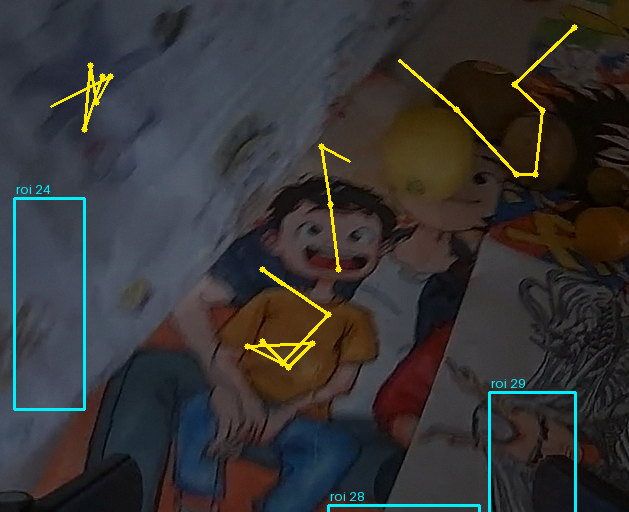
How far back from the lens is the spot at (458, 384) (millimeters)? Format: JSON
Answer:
{"estimate_mm": 280}
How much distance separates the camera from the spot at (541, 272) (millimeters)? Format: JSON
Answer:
{"estimate_mm": 325}
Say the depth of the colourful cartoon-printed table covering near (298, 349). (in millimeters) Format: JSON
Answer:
{"estimate_mm": 299}
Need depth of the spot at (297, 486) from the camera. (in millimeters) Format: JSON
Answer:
{"estimate_mm": 251}
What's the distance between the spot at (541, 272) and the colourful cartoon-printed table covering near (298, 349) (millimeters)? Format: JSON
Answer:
{"estimate_mm": 141}
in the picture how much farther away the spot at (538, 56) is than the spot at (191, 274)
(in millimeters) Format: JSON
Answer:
{"estimate_mm": 206}
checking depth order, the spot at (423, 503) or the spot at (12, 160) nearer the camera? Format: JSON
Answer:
{"estimate": "spot at (12, 160)"}
